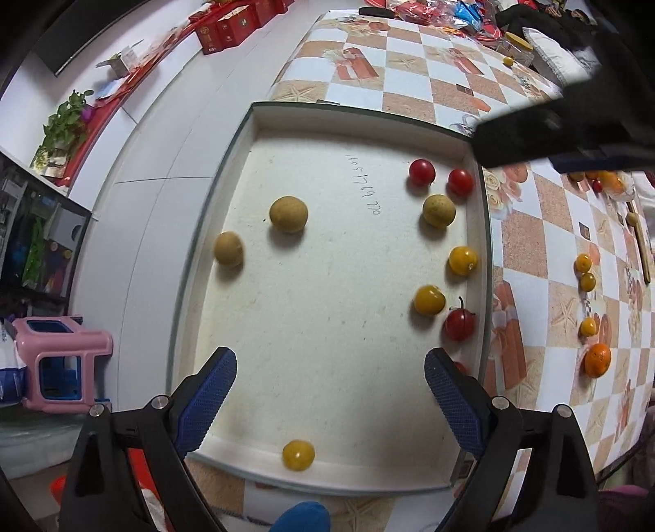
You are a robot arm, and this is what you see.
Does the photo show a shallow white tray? Yes.
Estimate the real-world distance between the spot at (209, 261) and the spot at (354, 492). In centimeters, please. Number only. 19.8
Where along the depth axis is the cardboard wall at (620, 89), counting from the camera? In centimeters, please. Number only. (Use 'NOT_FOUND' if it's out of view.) NOT_FOUND
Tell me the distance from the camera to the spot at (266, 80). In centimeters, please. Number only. 97.8
